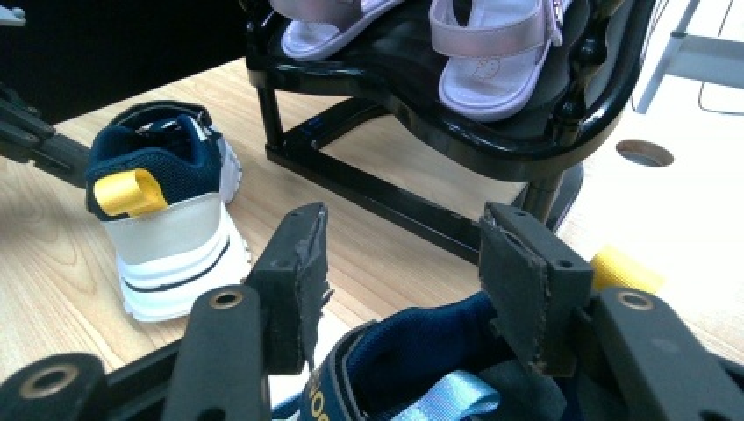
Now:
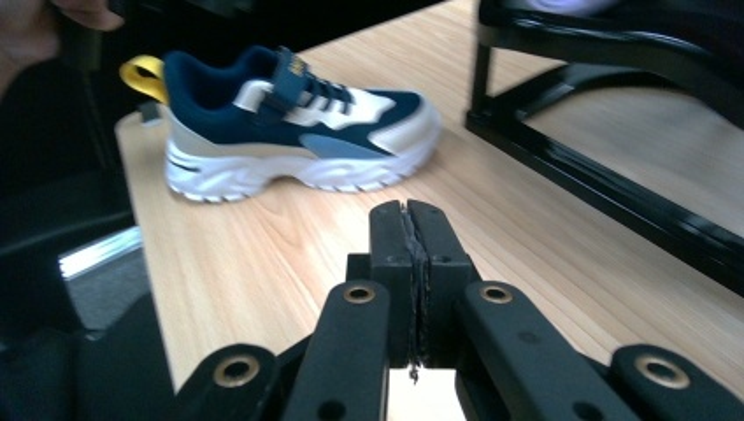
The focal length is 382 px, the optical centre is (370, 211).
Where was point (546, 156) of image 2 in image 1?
[331, 175]
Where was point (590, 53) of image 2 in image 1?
[326, 88]
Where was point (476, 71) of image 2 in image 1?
[262, 109]
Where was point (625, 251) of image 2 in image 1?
[389, 242]
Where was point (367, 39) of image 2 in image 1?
[184, 86]
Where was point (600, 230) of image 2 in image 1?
[372, 228]
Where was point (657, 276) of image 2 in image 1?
[410, 256]
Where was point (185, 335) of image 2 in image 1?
out of view
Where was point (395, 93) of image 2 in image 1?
hidden
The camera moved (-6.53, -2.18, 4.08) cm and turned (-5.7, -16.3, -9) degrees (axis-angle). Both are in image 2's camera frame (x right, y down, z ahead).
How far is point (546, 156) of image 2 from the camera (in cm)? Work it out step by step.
Match in image 1: (331, 175)
Lens distortion: small
Corrected for the turn = (331, 175) rotated by (5.7, 16.3, 9) degrees = (450, 138)
Shift in x = 450 − 546 = -96 px
Pixels from centre = 450 − 370 = 80 px
Depth = (focal length × move right − pixels from centre × move ahead) ÷ shift = (382 × (-6.53) − 80 × 4.08) ÷ (-96) = (-2494.46 − 326.4) ÷ (-96) = -2820.86 ÷ (-96) = 29.4 cm
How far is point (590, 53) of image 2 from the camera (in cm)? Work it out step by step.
Match in image 1: (326, 88)
Lens distortion: small
Corrected for the turn = (326, 88) rotated by (5.7, 16.3, 9) degrees = (460, 45)
Shift in x = 460 − 590 = -130 px
Pixels from centre = 460 − 370 = 90 px
Depth = (focal length × move right − pixels from centre × move ahead) ÷ shift = (382 × (-6.53) − 90 × 4.08) ÷ (-130) = (-2494.46 − 367.2) ÷ (-130) = -2861.66 ÷ (-130) = 22.0 cm
